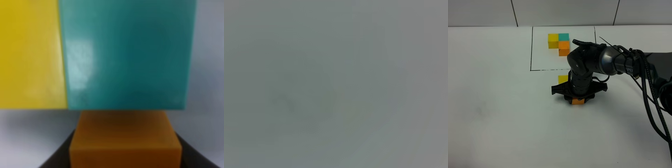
So how far away from us is point x=432, y=162 in this picture? (Unit: millimeters) Answer in JSON. Answer: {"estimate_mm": 362}
Tell me the distance from the viewpoint to point x=260, y=60. (Unit: millimeters) Answer in JSON. Answer: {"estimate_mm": 411}
Where along the depth axis is point x=396, y=148, counting from the camera? (Unit: millimeters) Answer in JSON. Answer: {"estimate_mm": 367}
Is it more than 200 mm from the camera to point x=282, y=103? Answer in JSON. Answer: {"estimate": true}
Find the distance between point x=364, y=62 and the camera. (Unit: millimeters) Answer in JSON. Answer: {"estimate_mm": 417}
How far is point x=346, y=87 from me, looking through this camera? (Unit: millimeters) Answer in JSON. Answer: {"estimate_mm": 400}
